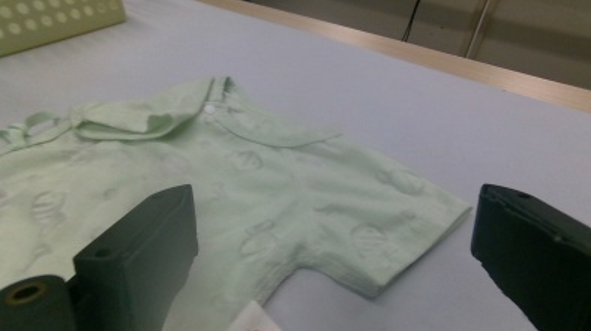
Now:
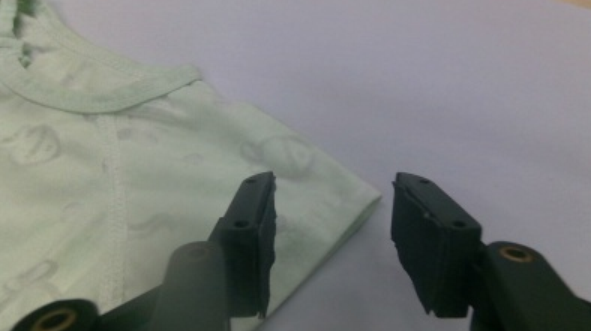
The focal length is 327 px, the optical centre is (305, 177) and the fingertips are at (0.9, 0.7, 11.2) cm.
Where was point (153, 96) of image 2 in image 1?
[317, 140]
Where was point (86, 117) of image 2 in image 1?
[274, 149]
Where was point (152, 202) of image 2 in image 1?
[326, 197]
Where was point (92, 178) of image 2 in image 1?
[285, 181]
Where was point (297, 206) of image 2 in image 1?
[418, 208]
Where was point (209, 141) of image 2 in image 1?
[354, 169]
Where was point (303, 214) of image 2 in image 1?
[424, 212]
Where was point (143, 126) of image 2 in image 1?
[310, 156]
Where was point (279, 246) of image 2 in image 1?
[413, 226]
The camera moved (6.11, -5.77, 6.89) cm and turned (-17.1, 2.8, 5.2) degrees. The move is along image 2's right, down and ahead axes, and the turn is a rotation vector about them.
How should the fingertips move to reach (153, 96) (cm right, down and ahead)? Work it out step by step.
In image 1: (317, 140)
Lens distortion: small
Without the rotation = (317, 140) rotated by (17.1, -2.8, -5.2) degrees = (293, 34)
Shift in x = 293 - 153 = 140 px
Pixels from centre = 293 - 305 = -12 px
Depth = (focal length * move right - pixels from centre * move ahead) / shift = (327 * 6.11 - (-12) * 6.89) / 140 = (1997.97 - (-82.68)) / 140 = 2080.65 / 140 = 14.9 cm
Right of the camera = (x - centre x) * depth / focal length = (153 - 305) * 14.9 / 327 = -6.9 cm
Down from the camera = (y - centre y) * depth / focal length = (96 - 177) * 14.9 / 327 = -3.7 cm
From the fingertips = (right, down, depth) - fingertips = (-6.9, -3.7, 14.9) - (0.9, 0.7, 11.2) = (-7.8, -4.4, 3.7) cm
Is that point where the fingertips would close? no
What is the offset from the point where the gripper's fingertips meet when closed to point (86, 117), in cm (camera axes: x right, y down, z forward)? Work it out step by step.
In image 1: (274, 149)
Lens distortion: small
Without the rotation = (274, 149) rotated by (17.1, -2.8, -5.2) degrees = (248, 49)
Shift in x = 248 - 86 = 162 px
Pixels from centre = 248 - 305 = -57 px
Depth = (focal length * move right - pixels from centre * move ahead) / shift = (327 * 6.11 - (-57) * 6.89) / 162 = (1997.97 - (-392.73)) / 162 = 2390.7 / 162 = 14.8 cm
Right of the camera = (x - centre x) * depth / focal length = (86 - 305) * 14.8 / 327 = -9.9 cm
Down from the camera = (y - centre y) * depth / focal length = (117 - 177) * 14.8 / 327 = -2.7 cm
From the fingertips = (right, down, depth) - fingertips = (-9.9, -2.7, 14.8) - (0.9, 0.7, 11.2) = (-10.8, -3.4, 3.6) cm
Is that point where the fingertips would close? no
